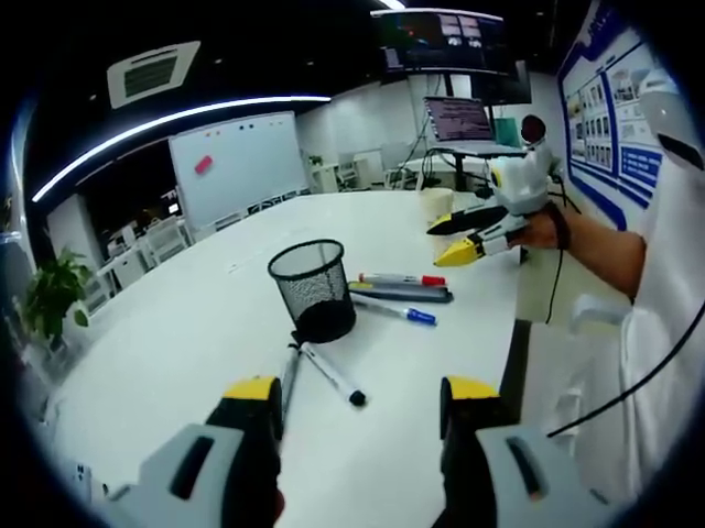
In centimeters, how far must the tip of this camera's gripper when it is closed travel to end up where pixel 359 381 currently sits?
10.6

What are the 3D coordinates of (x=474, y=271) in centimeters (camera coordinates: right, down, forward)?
(17.9, 0.6, 33.7)

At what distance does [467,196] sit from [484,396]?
30.69 inches

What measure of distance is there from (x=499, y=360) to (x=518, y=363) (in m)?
0.17

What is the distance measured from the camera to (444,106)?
0.76 m

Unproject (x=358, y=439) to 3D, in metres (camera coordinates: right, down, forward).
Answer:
(-0.002, 0.143, 0.154)

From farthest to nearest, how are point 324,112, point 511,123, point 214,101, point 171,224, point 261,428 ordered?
point 324,112, point 214,101, point 171,224, point 511,123, point 261,428

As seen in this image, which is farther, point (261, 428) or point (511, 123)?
point (511, 123)

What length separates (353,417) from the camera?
0.573ft

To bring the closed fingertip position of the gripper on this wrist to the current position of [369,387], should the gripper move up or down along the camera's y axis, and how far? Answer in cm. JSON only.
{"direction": "down", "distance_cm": 6.5}

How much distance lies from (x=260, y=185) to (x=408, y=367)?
1.45 m

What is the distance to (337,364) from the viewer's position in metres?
0.23

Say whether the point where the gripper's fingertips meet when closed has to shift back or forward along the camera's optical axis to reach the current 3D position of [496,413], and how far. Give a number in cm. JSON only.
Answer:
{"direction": "back", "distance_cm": 5.9}

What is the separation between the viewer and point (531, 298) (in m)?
1.25

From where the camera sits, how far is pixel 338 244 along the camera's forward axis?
0.863 ft

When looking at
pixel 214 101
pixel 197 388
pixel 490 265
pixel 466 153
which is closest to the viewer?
pixel 197 388

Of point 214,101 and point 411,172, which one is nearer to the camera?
point 411,172

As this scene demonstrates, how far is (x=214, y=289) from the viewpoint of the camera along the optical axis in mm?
439

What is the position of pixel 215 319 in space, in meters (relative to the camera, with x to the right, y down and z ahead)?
(-0.255, 0.091, 0.340)

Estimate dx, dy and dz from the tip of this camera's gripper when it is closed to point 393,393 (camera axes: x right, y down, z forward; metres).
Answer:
(0.033, 0.066, 0.066)

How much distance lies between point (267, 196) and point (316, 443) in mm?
1482

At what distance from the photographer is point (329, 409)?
184 millimetres

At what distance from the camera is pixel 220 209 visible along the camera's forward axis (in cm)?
115.3

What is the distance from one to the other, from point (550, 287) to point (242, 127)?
2.37 metres

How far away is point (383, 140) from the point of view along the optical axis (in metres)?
4.72

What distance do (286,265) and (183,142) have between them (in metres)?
1.28

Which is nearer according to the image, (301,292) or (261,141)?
(301,292)
